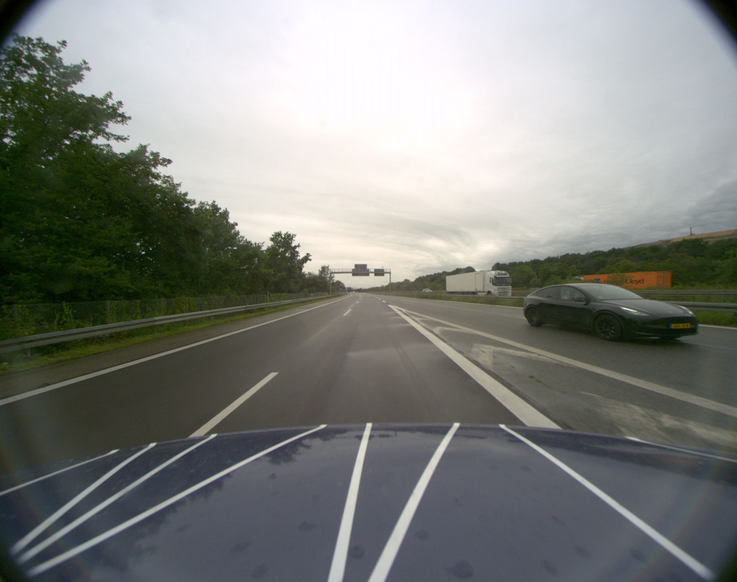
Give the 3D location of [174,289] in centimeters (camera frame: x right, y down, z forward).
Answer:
(-1334, -32, 1763)

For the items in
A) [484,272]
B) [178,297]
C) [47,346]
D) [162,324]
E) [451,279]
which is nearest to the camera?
[47,346]

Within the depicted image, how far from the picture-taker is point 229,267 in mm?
21915

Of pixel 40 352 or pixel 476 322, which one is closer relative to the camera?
pixel 40 352

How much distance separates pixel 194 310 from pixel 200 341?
7125 millimetres

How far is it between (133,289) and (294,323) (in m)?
8.65

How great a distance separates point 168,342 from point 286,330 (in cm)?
437

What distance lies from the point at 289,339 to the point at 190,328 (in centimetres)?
780

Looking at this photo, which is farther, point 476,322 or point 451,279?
point 451,279

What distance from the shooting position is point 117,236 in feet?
38.4

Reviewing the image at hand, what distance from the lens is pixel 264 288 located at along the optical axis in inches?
1384

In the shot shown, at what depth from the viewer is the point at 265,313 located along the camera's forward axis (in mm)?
21261

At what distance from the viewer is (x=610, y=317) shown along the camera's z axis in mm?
8226

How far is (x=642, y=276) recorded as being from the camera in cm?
4207

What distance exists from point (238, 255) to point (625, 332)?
2766 centimetres

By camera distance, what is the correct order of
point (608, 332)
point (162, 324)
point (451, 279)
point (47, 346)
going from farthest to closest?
point (451, 279) > point (162, 324) > point (608, 332) > point (47, 346)

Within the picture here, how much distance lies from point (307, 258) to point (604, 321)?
4050 cm

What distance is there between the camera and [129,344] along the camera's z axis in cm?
921

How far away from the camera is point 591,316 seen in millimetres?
8326

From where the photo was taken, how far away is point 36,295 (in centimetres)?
946

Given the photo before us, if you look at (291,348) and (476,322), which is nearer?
(291,348)

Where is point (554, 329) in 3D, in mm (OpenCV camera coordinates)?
(6504, 1238, 9106)

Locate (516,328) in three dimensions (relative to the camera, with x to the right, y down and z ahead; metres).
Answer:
(5.44, 1.30, 9.61)
